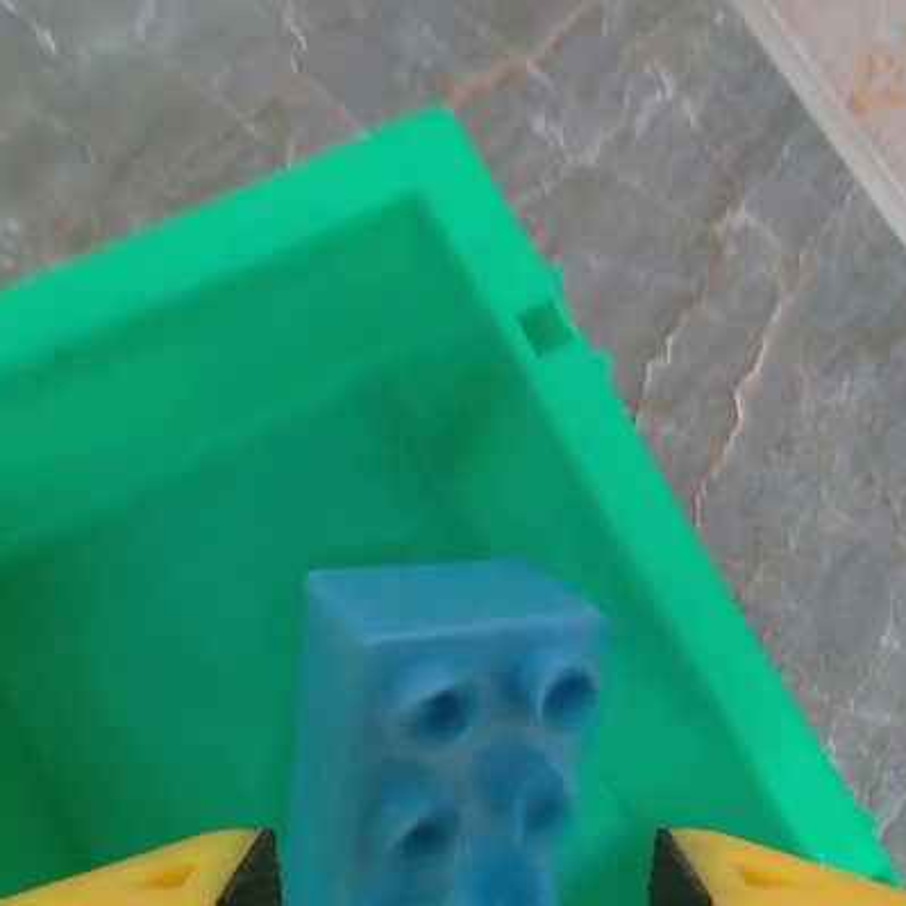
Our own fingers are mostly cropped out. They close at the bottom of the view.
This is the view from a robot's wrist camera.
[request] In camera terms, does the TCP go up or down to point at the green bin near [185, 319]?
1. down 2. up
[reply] 2
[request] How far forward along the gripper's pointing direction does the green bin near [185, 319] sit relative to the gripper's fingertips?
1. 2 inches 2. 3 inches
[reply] 1
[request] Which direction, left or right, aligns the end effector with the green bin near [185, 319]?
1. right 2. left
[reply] 2
